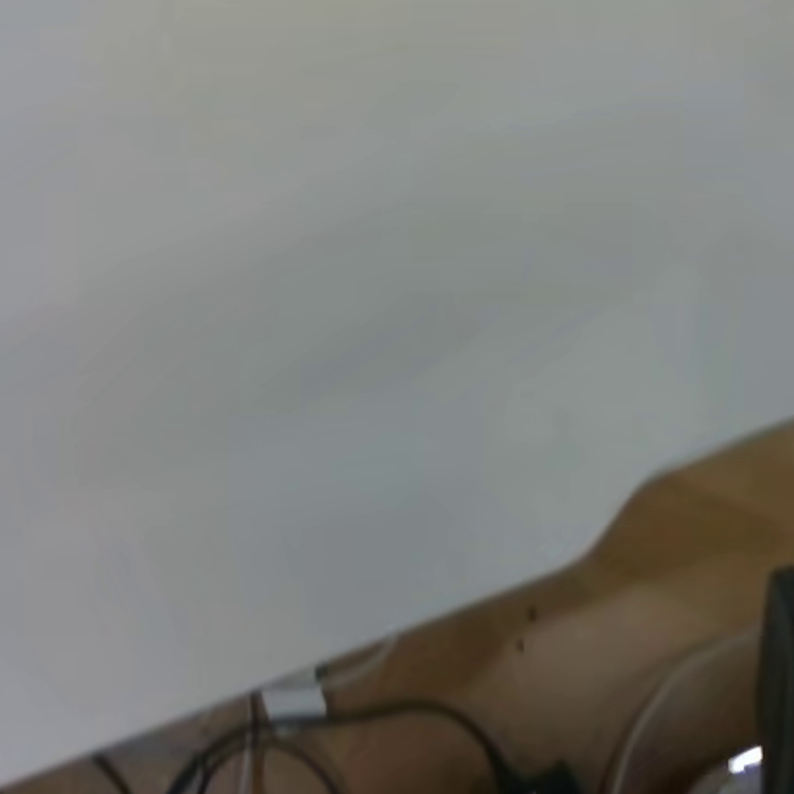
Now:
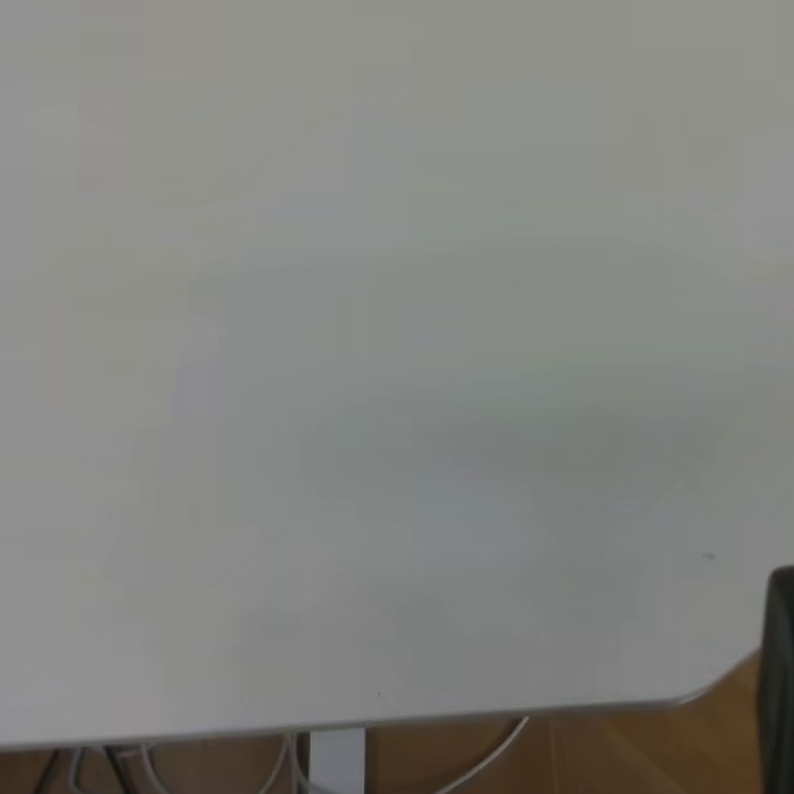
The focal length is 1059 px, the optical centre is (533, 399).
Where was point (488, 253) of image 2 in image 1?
[244, 145]
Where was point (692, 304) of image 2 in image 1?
[481, 147]
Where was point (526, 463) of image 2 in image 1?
[351, 371]
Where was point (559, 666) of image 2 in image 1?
[441, 570]
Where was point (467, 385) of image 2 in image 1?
[264, 302]
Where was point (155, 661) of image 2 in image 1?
[18, 690]
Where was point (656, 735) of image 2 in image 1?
hidden
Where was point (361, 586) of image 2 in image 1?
[214, 550]
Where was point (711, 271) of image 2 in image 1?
[492, 104]
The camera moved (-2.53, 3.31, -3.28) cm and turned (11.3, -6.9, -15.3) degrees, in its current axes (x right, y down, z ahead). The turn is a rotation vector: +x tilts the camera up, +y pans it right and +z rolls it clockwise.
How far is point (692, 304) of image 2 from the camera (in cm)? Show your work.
In image 1: (481, 147)
Lens distortion: small
Corrected for the turn = (481, 147) rotated by (-11.3, 6.9, 15.3) degrees = (647, 370)
Disparity in y = 370 - 304 = 66 px
Pixels from centre = 370 - 399 = -29 px
Depth = (focal length * move down - pixels from centre * move ahead) / disparity = (1059 * 3.31 - (-29) * (-3.28)) / 66 = (3505.29 - 95.12) / 66 = 3410.17 / 66 = 51.7 cm
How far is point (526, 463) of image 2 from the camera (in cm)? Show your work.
In image 1: (351, 371)
Lens distortion: small
Corrected for the turn = (351, 371) rotated by (-11.3, 6.9, 15.3) degrees = (464, 548)
Disparity in y = 548 - 463 = 85 px
Pixels from centre = 548 - 399 = 149 px
Depth = (focal length * move down - pixels from centre * move ahead) / disparity = (1059 * 3.31 - 149 * (-3.28)) / 85 = (3505.29 - (-488.72)) / 85 = 3994.01 / 85 = 47.0 cm
